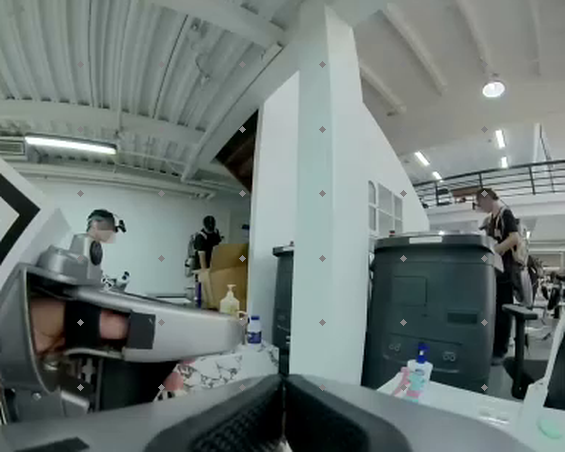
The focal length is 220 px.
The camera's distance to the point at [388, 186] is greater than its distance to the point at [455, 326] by 1787 millimetres.
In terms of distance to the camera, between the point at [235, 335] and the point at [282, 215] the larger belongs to the point at [282, 215].
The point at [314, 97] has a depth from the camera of 895 millimetres.
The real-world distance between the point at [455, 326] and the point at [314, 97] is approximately 1073 millimetres.
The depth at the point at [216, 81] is 1816 millimetres.
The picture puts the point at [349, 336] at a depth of 742 millimetres.
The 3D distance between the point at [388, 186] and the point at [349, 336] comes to 2137 millimetres.
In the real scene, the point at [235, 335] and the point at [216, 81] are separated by 2246 millimetres, point to point.
